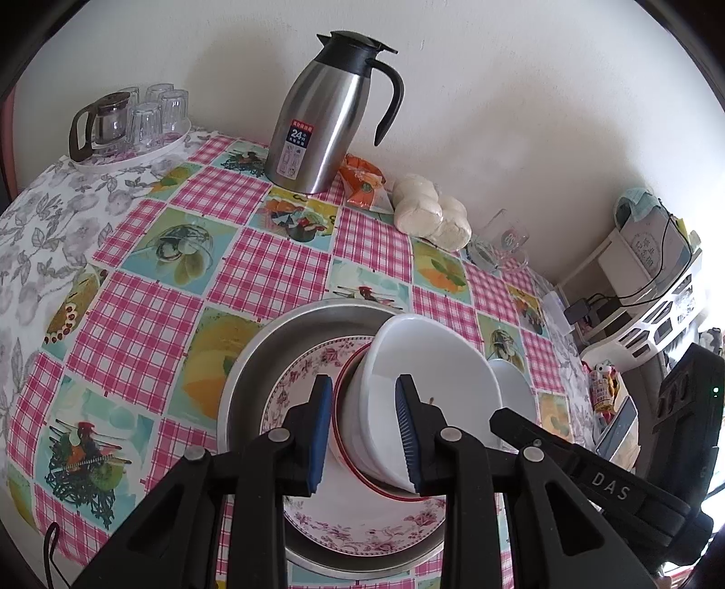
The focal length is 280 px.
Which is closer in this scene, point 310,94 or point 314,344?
point 314,344

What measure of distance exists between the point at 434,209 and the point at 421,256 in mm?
83

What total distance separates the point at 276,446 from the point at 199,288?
243 millimetres

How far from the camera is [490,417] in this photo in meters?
0.17

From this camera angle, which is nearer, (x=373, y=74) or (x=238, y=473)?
(x=238, y=473)

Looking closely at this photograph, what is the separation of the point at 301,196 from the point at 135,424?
0.39 meters

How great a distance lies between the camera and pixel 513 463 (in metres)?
0.07

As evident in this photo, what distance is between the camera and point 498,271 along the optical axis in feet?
1.83

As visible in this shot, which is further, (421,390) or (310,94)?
(310,94)

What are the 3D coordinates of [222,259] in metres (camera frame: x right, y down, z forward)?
(-0.161, -0.060, 0.289)

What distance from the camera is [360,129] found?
472 millimetres

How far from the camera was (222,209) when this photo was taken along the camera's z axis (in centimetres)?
32.7

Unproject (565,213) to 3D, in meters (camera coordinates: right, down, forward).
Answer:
(0.540, -0.260, 0.556)

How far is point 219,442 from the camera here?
0.14m

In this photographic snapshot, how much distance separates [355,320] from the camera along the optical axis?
24.7cm

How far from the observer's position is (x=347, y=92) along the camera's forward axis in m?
0.30

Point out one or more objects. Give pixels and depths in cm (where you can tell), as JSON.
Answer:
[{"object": "steel thermos jug", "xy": [317, 118], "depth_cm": 32.1}, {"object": "white bowl", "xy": [435, 363], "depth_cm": 18.5}, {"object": "red-rimmed bowl", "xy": [345, 435]}, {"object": "white shelf", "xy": [644, 281]}, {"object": "round metal pan", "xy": [254, 358], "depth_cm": 18.4}, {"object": "floral plate", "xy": [295, 385], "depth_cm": 20.0}]

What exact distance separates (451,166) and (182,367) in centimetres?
59.6
